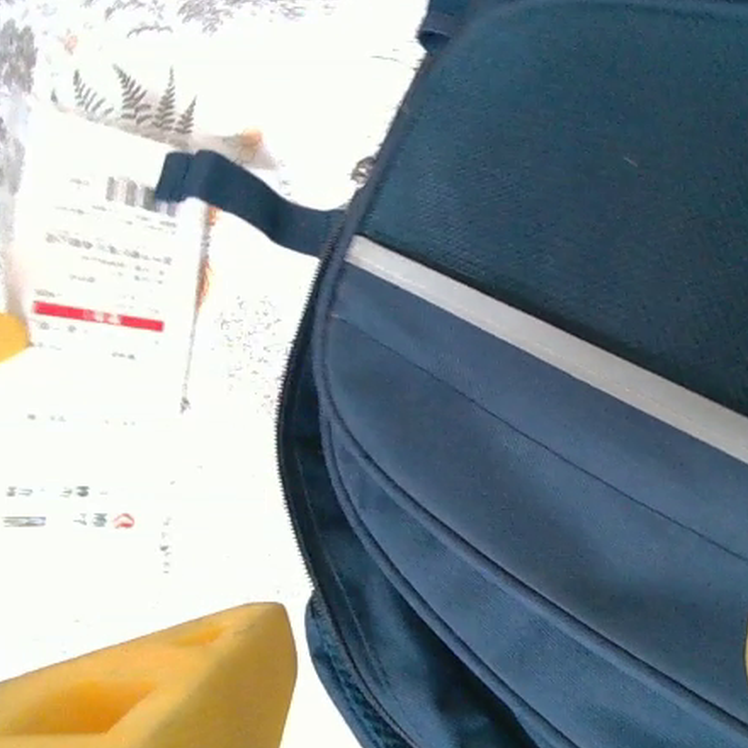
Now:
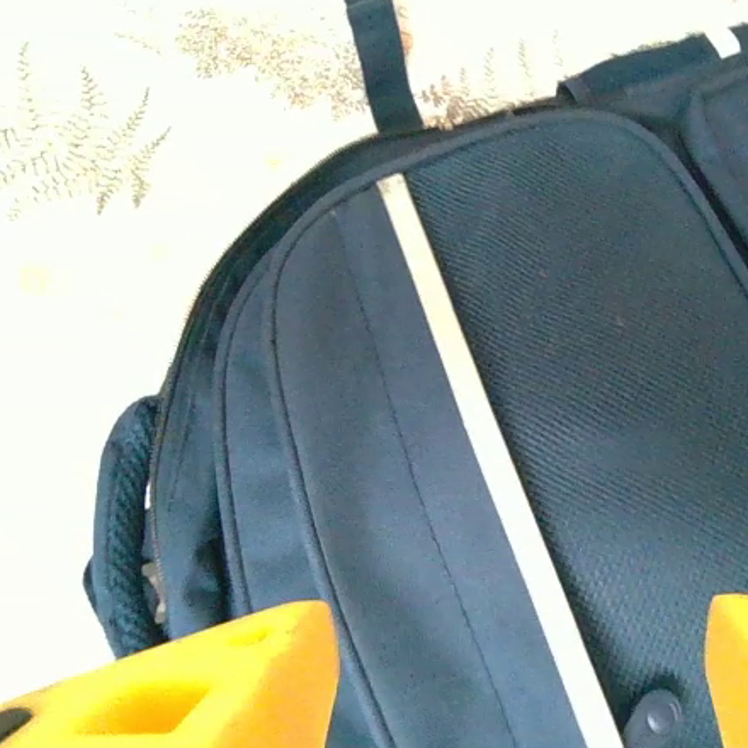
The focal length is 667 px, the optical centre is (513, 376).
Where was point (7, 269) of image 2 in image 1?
[113, 266]
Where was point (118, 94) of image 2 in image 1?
[150, 81]
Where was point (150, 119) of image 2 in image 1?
[180, 91]
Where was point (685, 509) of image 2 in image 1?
[729, 203]
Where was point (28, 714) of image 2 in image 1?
on the gripper
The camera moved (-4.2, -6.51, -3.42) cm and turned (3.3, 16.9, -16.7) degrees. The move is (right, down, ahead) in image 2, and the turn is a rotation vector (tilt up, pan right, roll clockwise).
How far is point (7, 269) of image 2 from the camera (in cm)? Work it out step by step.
Same point in image 1: (113, 266)
Lens distortion: too large to triangulate
Depth: about 33.1 cm
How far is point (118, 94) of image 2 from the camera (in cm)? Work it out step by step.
Same point in image 1: (150, 81)
Lens distortion: small
With the camera's turn undone = (150, 81) rotated by (-3.3, -16.9, 16.7) degrees = (-15, -71)
Parallax in y = -71 - 94 = -165 px
Pixels from centre = -71 - 376 = -447 px
Depth = (focal length * move down - pixels from centre * move ahead) / parallax = (667 * (-6.51) - (-447) * (-3.42)) / (-165) = (-4342.17 - 1528.74) / (-165) = -5870.91 / (-165) = 35.6 cm
